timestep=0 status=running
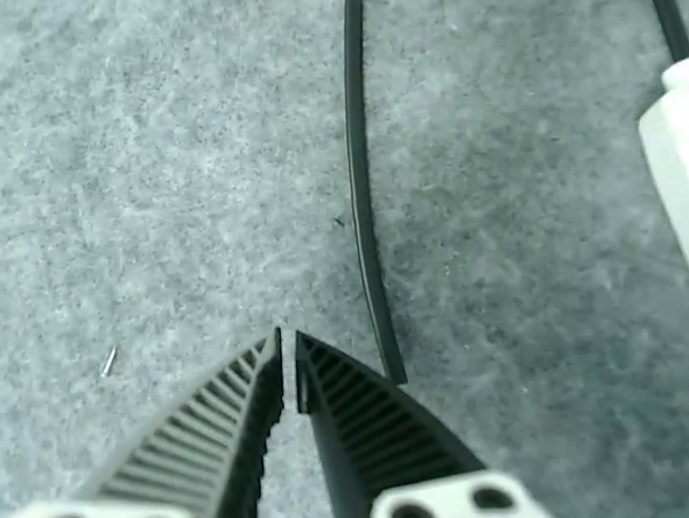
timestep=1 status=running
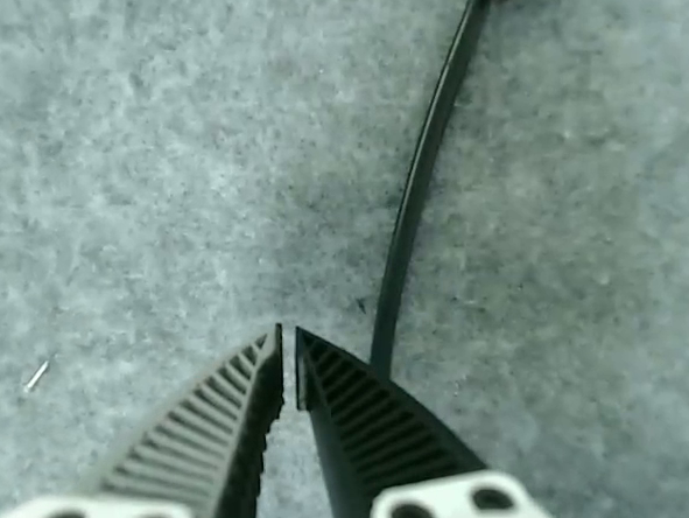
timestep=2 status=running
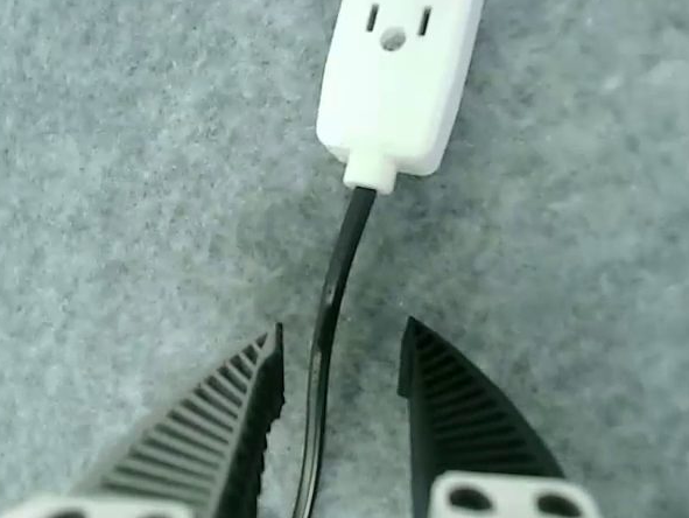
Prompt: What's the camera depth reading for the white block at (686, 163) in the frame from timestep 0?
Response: 12.6 centimeters

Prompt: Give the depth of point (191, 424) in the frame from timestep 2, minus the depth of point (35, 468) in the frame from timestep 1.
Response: -5.0 centimeters

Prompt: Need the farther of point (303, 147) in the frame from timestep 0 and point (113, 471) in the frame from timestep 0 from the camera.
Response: point (303, 147) in the frame from timestep 0

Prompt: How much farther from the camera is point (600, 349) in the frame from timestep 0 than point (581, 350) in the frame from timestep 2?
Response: 2.0 centimeters

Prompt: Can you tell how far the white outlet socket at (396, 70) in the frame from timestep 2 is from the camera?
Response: 11.5 centimeters

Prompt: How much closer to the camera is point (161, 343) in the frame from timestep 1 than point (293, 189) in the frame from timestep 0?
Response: 2.5 centimeters

